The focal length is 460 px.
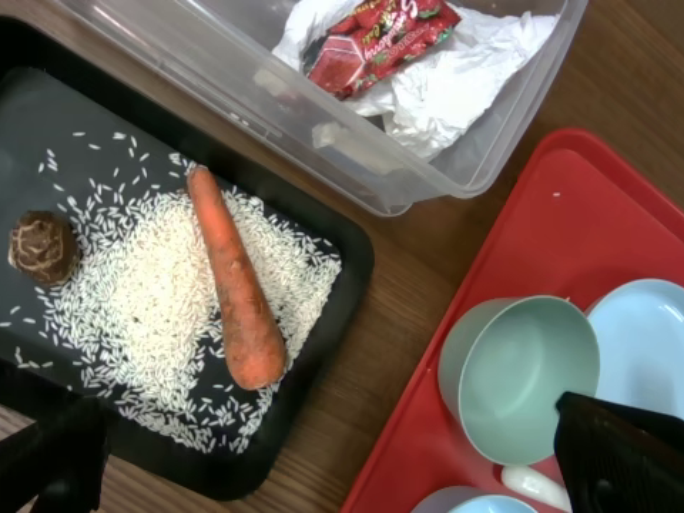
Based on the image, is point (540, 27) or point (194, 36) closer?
point (194, 36)

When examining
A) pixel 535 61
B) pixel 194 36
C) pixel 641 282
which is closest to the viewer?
pixel 194 36

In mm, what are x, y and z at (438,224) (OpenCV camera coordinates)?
(75, -25, 363)

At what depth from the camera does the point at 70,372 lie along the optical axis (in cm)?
27.9

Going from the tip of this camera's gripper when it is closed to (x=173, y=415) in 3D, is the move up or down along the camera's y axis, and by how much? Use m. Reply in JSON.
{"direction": "down", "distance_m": 0.068}

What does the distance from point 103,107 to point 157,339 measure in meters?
0.154

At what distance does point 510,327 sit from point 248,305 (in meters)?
0.209

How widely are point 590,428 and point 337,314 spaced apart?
0.826ft

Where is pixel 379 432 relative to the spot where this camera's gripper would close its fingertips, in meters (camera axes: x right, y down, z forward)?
(0.030, 0.094, 0.242)

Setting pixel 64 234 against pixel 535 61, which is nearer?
pixel 64 234

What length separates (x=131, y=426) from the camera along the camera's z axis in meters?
0.286

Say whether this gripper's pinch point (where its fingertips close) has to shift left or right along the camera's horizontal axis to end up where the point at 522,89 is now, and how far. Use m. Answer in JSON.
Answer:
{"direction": "right", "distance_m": 0.111}

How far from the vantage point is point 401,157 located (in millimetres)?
247

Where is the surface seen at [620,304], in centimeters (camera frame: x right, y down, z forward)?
(24.1, 4.1, 40.1)

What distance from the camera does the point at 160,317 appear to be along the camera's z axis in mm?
292

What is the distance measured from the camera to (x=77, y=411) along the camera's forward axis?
3.33 inches

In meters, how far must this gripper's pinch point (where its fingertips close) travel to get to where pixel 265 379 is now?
0.193

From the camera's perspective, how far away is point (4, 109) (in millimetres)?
279

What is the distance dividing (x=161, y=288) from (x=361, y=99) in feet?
0.599

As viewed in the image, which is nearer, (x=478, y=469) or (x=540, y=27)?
(x=540, y=27)

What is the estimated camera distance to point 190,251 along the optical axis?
30.2 cm

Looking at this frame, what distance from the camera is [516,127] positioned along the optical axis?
26.4 centimetres

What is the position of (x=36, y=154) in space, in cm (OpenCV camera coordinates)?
(-18.9, -6.3, 28.2)

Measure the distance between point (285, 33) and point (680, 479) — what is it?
0.319 meters

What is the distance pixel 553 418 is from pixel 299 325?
20.7cm

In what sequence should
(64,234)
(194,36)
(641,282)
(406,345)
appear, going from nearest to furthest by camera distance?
(194,36), (64,234), (406,345), (641,282)

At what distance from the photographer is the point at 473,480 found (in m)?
0.354
